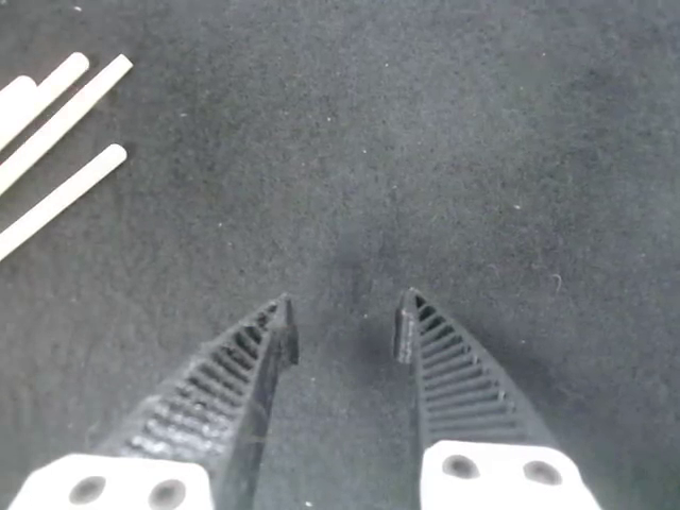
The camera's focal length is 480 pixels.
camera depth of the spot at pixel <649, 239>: 14.1 cm
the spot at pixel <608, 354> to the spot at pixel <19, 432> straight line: 17.5 cm
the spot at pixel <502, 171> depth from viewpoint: 14.6 cm
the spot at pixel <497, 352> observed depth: 14.0 cm
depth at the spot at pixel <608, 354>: 13.7 cm
